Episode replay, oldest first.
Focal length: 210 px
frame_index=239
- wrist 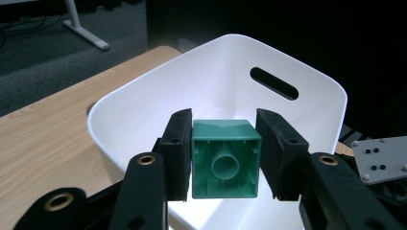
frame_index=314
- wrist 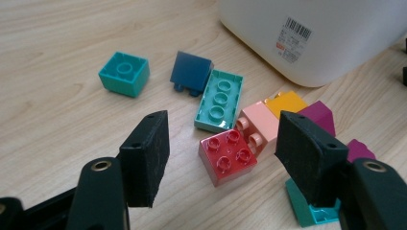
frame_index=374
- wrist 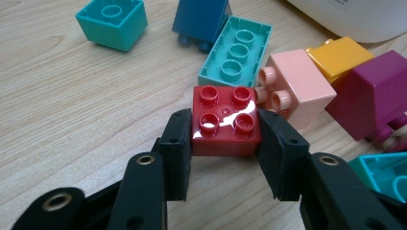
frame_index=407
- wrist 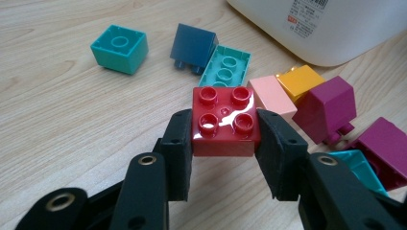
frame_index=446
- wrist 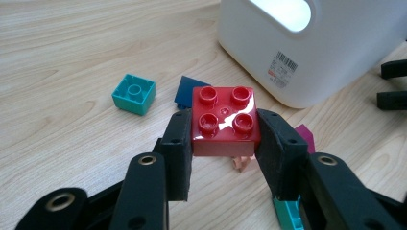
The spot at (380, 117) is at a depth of 10.3 inches.
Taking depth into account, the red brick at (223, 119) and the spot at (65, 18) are 12.1 inches apart.
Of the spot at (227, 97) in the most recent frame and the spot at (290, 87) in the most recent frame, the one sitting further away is the spot at (290, 87) in the most recent frame.
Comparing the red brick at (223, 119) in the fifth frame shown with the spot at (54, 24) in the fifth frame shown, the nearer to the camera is the red brick at (223, 119) in the fifth frame shown.
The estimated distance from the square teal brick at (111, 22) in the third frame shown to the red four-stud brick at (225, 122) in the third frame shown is 4.1 inches.
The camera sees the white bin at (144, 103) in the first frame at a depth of 8.8 inches.
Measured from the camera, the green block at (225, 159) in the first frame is 3.7 inches away.
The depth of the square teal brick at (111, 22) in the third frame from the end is 5.3 inches.
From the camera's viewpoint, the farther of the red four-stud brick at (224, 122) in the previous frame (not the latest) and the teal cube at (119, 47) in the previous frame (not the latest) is the teal cube.
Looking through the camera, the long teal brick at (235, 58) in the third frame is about 5.2 inches away.
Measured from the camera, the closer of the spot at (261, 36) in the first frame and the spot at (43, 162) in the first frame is the spot at (43, 162) in the first frame.
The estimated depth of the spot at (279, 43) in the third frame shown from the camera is 6.2 inches.
